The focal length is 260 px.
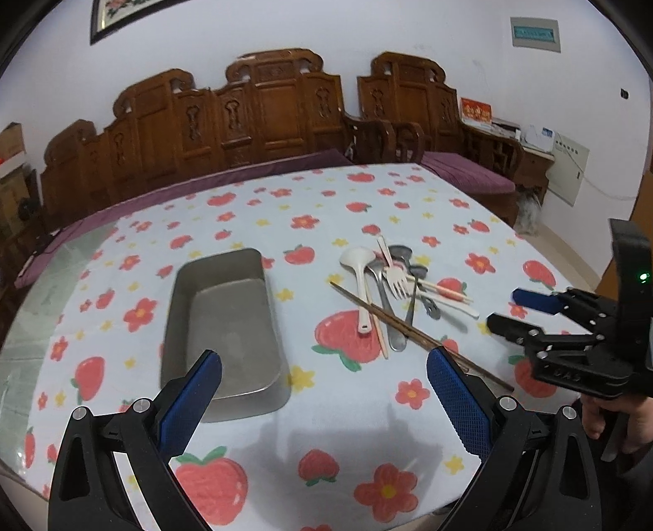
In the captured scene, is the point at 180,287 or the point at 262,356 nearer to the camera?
the point at 262,356

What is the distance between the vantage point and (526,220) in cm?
135.6

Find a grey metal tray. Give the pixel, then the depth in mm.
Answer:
(225, 324), 302 mm

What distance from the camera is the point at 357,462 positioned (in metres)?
0.175

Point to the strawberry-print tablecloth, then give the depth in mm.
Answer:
(367,195), 587 mm

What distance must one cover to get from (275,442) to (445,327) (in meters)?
0.234

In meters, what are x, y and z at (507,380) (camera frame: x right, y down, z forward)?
(0.209, 0.129, 0.218)

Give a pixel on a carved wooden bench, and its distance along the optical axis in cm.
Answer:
(262, 120), 116.6 cm

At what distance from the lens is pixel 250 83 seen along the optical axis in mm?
1063

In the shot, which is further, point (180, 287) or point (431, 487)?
point (180, 287)

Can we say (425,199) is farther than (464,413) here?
Yes

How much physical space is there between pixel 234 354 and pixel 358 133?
1.103 m

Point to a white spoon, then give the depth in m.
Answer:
(360,278), 0.348 m

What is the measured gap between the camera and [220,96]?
3.465ft

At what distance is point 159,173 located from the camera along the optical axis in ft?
3.690

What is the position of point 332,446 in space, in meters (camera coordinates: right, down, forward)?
(0.005, 0.162, 0.189)

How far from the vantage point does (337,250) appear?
417 millimetres

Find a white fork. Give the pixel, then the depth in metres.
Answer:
(396,278), 0.335 metres

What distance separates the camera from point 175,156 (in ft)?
3.670

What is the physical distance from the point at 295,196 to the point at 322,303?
0.350m

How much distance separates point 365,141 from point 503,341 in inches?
39.06

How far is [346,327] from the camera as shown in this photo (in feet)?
0.976
